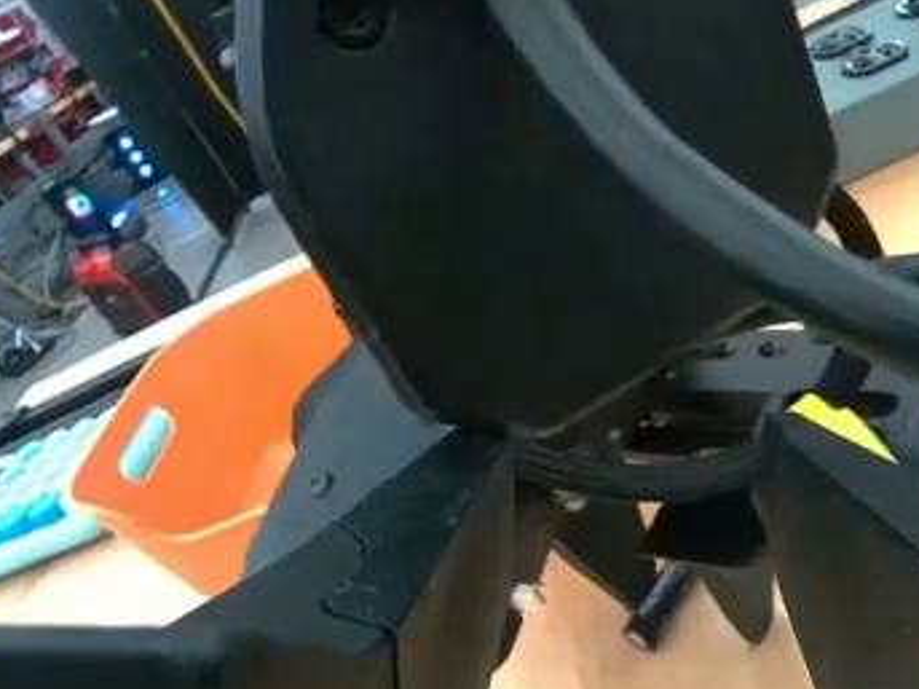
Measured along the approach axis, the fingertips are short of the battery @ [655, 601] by 11.2 cm.
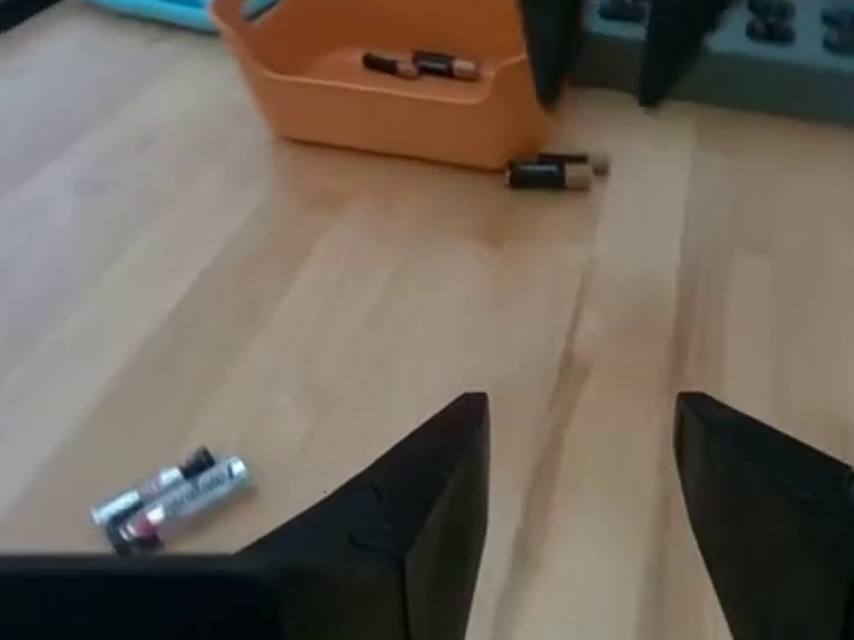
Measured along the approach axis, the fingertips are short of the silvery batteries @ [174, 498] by 10.0 cm.
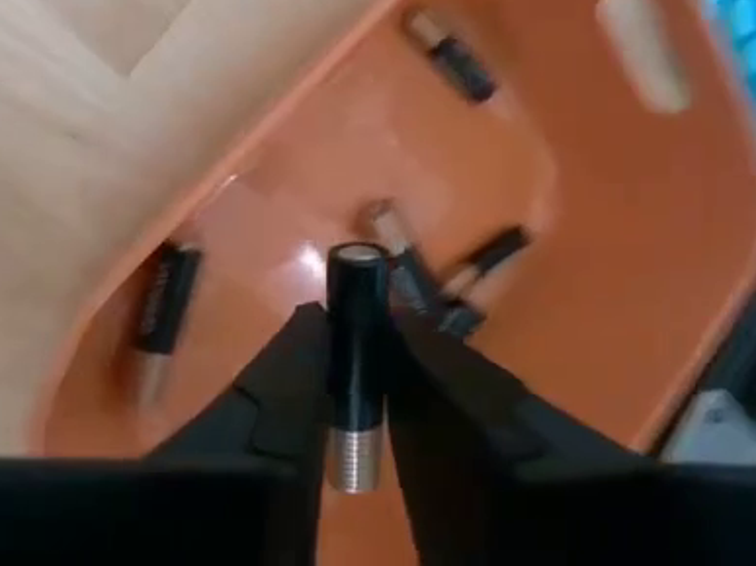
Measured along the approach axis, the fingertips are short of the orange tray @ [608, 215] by 12.4 cm.
